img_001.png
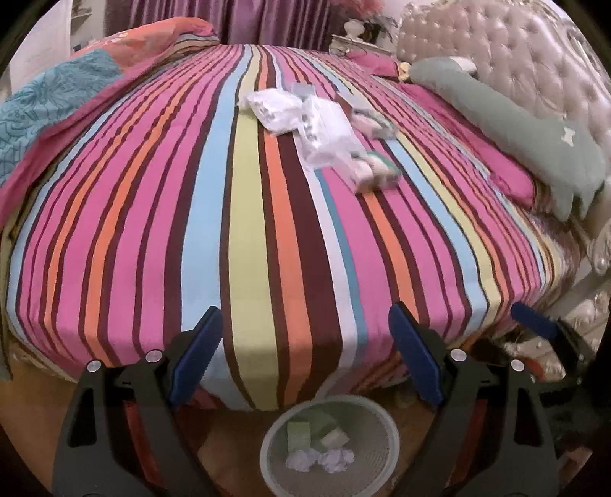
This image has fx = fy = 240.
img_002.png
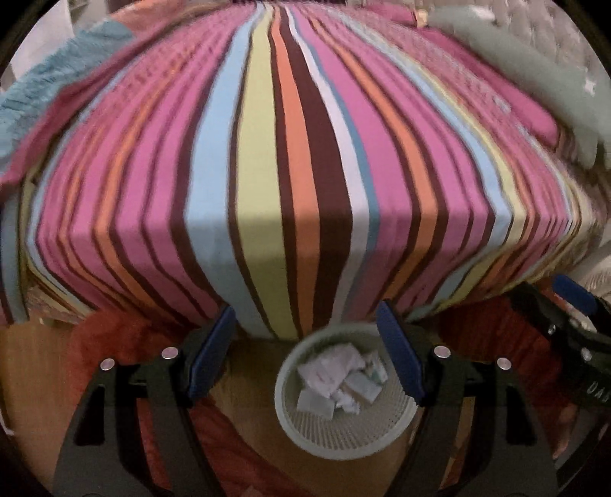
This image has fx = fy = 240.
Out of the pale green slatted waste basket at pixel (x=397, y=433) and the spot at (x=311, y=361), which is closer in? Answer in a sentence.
In the comparison between the pale green slatted waste basket at pixel (x=397, y=433) and the spot at (x=311, y=361), the closer to the camera is the pale green slatted waste basket at pixel (x=397, y=433).
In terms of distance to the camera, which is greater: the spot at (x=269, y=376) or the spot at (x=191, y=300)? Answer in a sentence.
Depth comparison of the spot at (x=269, y=376) and the spot at (x=191, y=300): the farther is the spot at (x=269, y=376).
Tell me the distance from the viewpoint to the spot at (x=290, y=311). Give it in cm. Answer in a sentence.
The z-distance from the camera to the spot at (x=290, y=311) is 26.2 centimetres.
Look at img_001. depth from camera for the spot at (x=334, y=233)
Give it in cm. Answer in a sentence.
The photo places the spot at (x=334, y=233) at a depth of 20.6 centimetres.
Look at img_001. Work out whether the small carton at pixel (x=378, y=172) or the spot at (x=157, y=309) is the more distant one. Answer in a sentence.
Looking at the small carton at pixel (x=378, y=172) and the spot at (x=157, y=309), the one further back is the small carton at pixel (x=378, y=172).
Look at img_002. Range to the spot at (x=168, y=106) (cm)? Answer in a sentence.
The camera sees the spot at (x=168, y=106) at a depth of 19.2 centimetres.
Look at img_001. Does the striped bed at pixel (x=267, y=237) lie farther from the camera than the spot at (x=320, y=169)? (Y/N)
N
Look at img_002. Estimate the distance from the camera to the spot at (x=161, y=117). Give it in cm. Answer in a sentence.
The photo places the spot at (x=161, y=117) at a depth of 18.4 centimetres.
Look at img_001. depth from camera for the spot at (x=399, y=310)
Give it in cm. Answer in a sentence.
From where the picture was taken, the spot at (x=399, y=310) is about 9.9 centimetres away.
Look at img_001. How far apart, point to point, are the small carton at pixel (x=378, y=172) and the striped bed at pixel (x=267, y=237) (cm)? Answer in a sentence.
The distance from the small carton at pixel (x=378, y=172) to the striped bed at pixel (x=267, y=237) is 14.2 centimetres.
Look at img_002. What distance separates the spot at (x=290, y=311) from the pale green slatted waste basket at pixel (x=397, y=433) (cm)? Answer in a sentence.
The distance of the spot at (x=290, y=311) from the pale green slatted waste basket at pixel (x=397, y=433) is about 29.6 centimetres.
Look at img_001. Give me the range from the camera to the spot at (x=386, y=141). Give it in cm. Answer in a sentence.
In camera coordinates, the spot at (x=386, y=141) has a depth of 34.2 centimetres.
